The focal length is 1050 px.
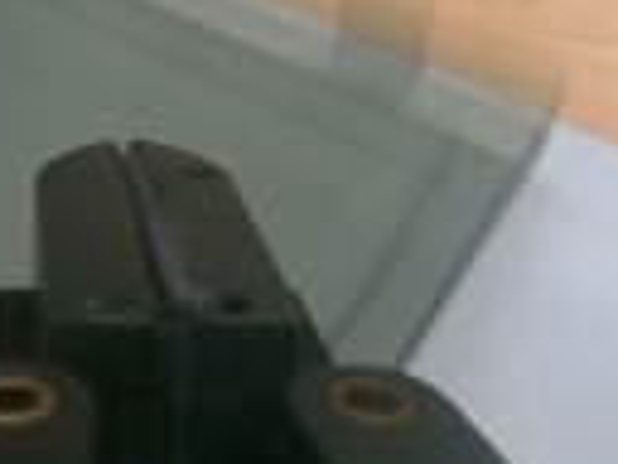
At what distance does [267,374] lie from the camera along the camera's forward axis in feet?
0.264

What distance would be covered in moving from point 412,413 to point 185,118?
18.8cm

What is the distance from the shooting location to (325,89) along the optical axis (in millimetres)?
262

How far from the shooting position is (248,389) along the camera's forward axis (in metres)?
0.080

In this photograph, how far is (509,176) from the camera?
0.252 metres

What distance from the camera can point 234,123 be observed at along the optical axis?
0.255m

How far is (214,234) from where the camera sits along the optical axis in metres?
0.092

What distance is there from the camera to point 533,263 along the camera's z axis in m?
0.241

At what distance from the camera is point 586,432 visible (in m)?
0.221

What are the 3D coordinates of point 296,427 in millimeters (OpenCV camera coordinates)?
(-1, 13, 73)

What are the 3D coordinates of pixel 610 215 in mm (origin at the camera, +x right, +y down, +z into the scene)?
(62, -4, 248)

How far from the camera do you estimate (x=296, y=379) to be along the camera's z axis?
7.7 centimetres

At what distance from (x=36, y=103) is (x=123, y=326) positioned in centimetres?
18.8

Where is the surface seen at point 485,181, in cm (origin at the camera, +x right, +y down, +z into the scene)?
(3.7, -1.2, 25.0)
